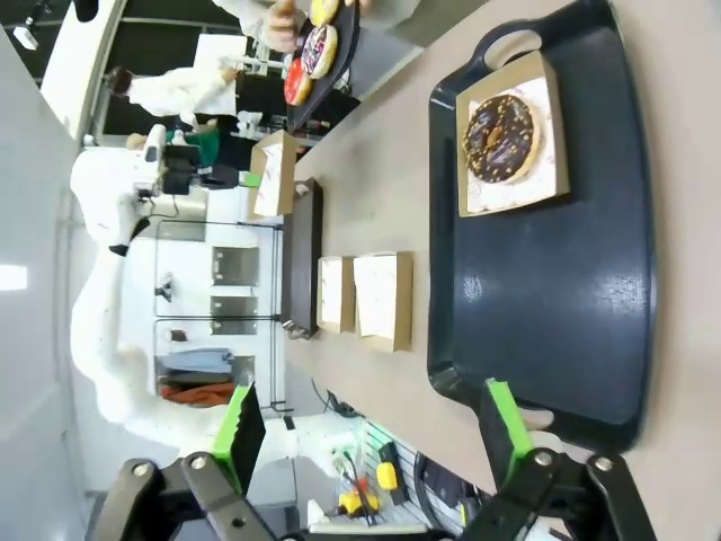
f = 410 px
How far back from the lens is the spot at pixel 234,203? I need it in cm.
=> 407.7 centimetres.
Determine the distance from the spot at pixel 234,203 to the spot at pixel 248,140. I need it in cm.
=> 135.0 centimetres.
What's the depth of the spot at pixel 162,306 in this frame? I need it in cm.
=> 378.2 centimetres.
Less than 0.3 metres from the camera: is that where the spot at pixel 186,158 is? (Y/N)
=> N.
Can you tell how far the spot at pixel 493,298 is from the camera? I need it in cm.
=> 41.9 centimetres.
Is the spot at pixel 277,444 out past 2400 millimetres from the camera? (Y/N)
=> N.
